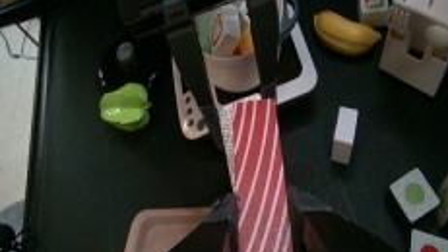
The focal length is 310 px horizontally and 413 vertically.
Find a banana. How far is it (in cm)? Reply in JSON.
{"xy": [350, 30], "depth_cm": 43.2}
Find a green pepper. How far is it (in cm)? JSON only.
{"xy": [127, 107], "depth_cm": 44.0}
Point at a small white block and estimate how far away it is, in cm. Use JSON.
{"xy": [346, 132], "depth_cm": 35.7}
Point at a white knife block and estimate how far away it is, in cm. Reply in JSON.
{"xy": [437, 0], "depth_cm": 33.0}
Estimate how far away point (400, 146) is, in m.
0.375
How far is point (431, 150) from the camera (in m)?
0.366
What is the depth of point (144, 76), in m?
0.476
